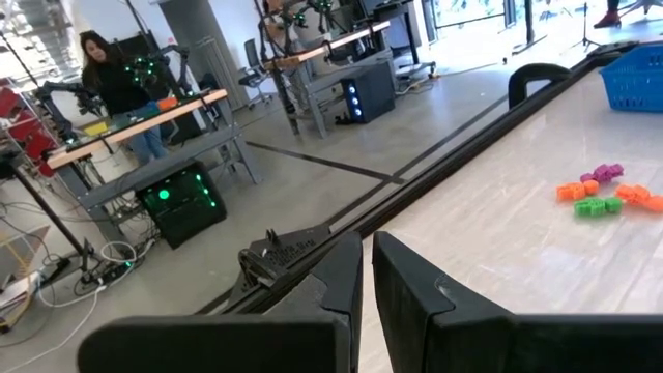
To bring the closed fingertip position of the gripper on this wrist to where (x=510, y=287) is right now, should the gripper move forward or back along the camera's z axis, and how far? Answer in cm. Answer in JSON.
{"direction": "forward", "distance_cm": 16.3}

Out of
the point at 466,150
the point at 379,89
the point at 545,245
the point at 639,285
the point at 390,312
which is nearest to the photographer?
the point at 390,312

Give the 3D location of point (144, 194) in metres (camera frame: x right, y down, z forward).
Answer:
(-1.199, 0.029, 2.105)

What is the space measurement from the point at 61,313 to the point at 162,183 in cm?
89.2

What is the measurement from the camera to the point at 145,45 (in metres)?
3.63

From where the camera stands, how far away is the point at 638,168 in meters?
0.36

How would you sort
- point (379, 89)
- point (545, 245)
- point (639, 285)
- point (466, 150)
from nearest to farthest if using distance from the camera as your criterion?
point (639, 285), point (545, 245), point (466, 150), point (379, 89)

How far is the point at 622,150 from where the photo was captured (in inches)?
15.63

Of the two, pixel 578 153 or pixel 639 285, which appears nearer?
pixel 639 285

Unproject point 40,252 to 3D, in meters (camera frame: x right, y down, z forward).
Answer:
(-2.271, 0.484, 2.567)

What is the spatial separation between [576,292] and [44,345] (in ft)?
7.35

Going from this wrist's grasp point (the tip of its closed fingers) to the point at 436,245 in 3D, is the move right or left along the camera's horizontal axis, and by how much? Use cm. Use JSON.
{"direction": "right", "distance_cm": 9.6}

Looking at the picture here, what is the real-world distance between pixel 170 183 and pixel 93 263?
0.84 metres

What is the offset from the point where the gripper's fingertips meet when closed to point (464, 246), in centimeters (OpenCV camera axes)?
(12.0, 3.7, 22.5)

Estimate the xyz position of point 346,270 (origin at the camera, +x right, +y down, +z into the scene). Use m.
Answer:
(0.003, 0.018, 0.076)

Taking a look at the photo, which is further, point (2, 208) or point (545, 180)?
point (2, 208)

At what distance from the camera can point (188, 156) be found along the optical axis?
222.3 cm

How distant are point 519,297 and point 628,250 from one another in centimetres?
10.1

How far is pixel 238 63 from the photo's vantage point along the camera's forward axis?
13.320ft

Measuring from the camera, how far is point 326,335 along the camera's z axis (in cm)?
3.5

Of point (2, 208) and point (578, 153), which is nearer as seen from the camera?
point (578, 153)

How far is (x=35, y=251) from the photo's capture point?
255.0 cm

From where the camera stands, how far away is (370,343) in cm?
26.8

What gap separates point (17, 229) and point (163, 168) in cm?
142.9

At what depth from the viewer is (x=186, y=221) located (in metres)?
2.26

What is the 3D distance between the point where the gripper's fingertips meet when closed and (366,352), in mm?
187

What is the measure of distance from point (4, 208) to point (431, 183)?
333.6 cm
